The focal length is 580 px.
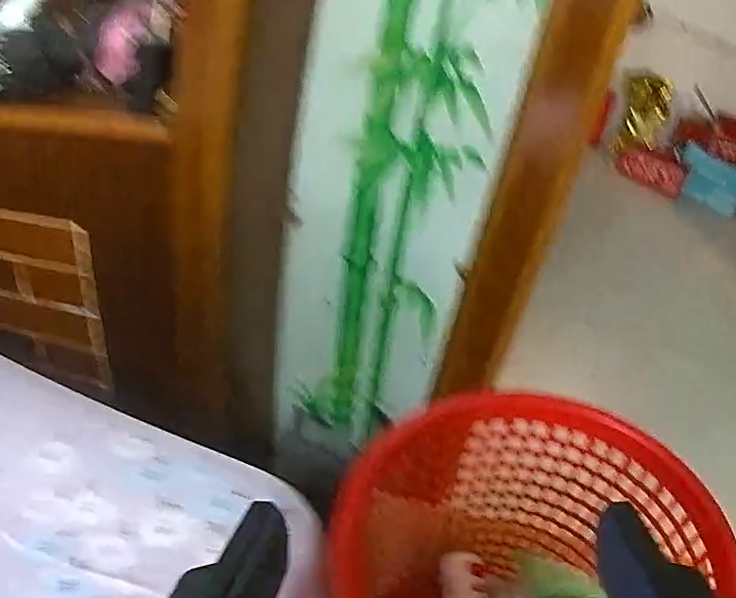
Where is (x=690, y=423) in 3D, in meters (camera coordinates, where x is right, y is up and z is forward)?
(0.989, -0.372, 1.566)

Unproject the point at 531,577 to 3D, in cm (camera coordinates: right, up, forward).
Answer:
(10.0, -17.5, 32.5)

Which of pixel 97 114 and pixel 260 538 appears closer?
pixel 260 538

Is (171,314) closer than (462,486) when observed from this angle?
No

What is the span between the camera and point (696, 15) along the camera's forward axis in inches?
120.48

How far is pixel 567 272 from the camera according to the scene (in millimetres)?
2165

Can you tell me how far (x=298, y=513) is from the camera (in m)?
0.288

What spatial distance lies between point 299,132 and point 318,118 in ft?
0.087

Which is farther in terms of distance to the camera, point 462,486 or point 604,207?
point 604,207

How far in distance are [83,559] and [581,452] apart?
28.9 cm

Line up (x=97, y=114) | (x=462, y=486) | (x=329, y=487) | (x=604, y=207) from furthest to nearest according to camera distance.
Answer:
1. (x=604, y=207)
2. (x=329, y=487)
3. (x=97, y=114)
4. (x=462, y=486)

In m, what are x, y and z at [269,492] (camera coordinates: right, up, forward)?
(-0.054, -0.101, 0.293)

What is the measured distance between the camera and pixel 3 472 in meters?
0.264

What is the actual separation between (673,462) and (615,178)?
3.235m

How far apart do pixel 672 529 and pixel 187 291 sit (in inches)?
17.55

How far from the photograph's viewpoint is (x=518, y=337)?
1.771m

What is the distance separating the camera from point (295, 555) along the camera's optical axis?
0.872 ft

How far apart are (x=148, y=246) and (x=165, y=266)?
0.085 ft

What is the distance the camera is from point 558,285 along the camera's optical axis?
6.775 ft

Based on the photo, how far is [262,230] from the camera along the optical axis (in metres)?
0.574

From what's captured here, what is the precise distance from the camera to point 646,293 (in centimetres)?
215.6

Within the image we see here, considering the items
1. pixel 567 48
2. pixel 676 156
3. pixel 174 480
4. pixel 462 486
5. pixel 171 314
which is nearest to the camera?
pixel 174 480

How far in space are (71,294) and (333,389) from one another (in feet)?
1.147
